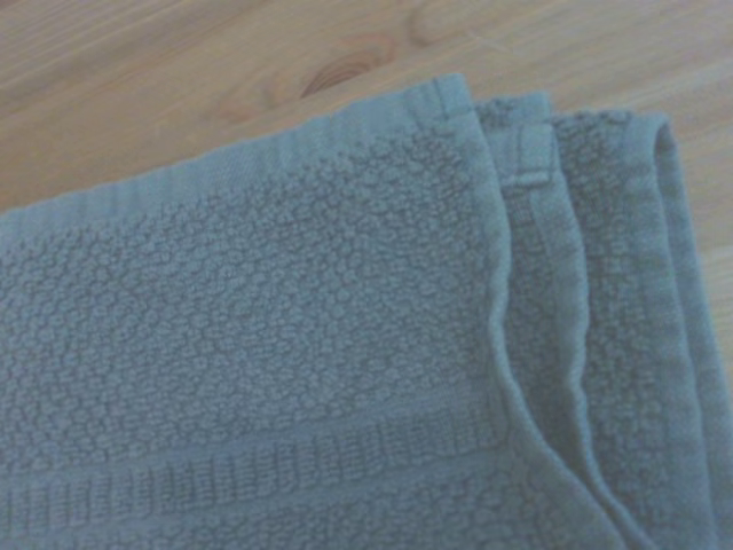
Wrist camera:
Query: what depth is point (369, 499) at
Result: About 18.5 cm
Query: From the viewpoint of this shot, is point (580, 203) under 9 cm away? Return a boolean.
Result: False
Query: Locate the towel and estimate the distance from the camera (cm).
Result: (286, 367), 20.4 cm
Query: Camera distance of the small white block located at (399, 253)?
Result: No small white block in view, so I can't say.
